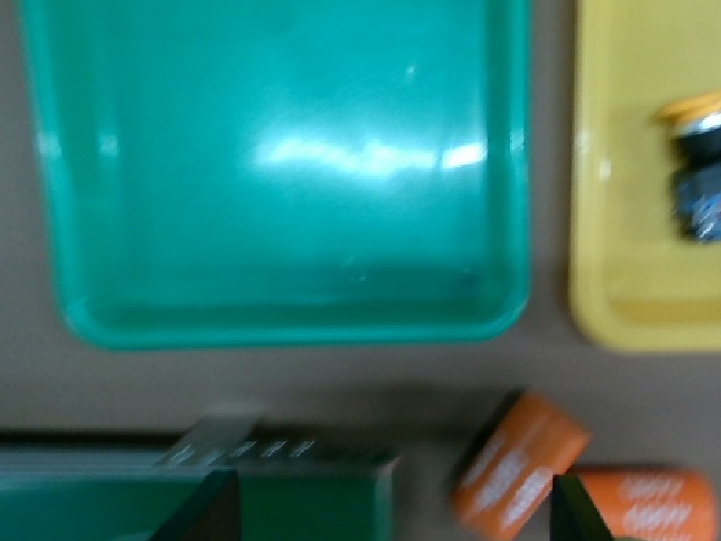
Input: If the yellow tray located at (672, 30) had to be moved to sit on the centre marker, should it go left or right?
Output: left
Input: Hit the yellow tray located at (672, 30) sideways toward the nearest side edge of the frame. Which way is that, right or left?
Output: right
